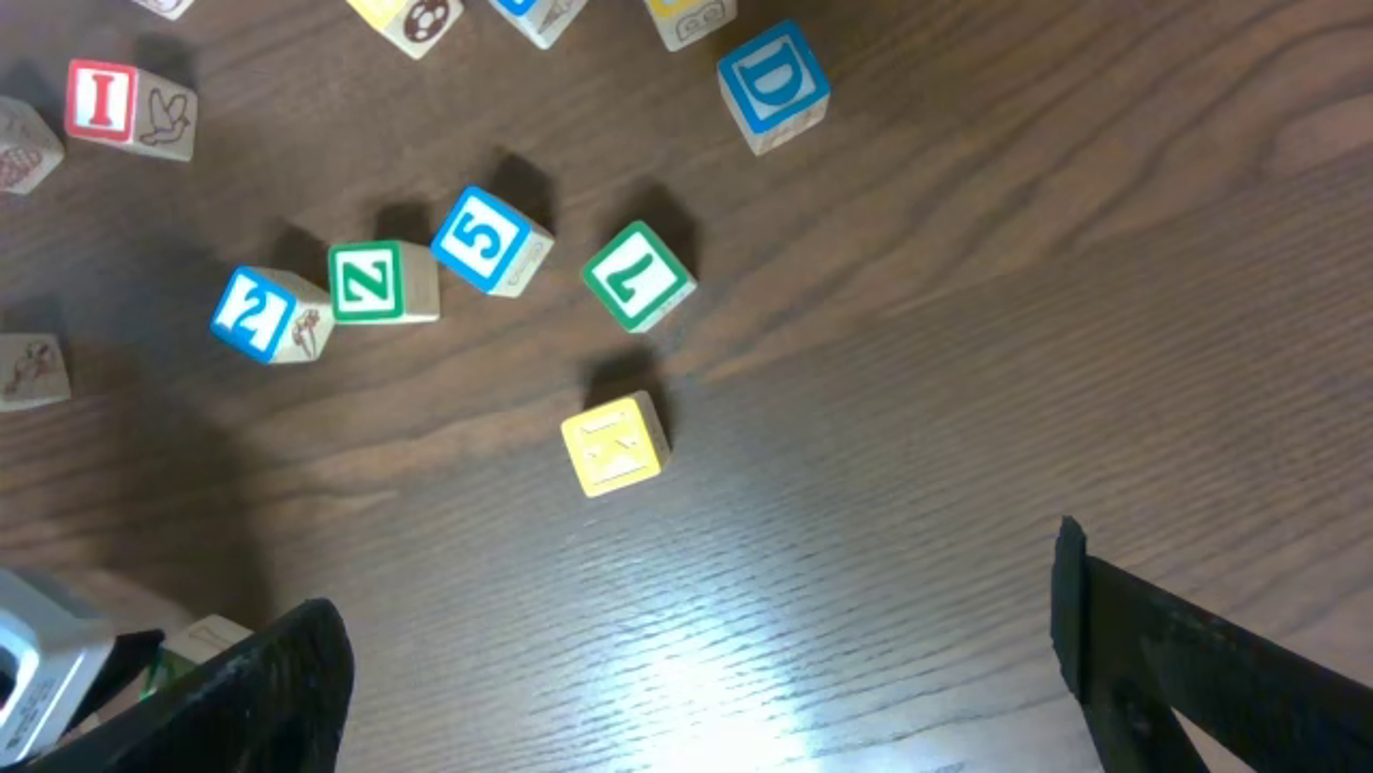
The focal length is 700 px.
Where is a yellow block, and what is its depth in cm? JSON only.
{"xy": [612, 436], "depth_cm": 25.8}
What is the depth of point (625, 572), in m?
0.293
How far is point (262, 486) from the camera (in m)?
0.310
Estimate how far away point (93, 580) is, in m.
0.323
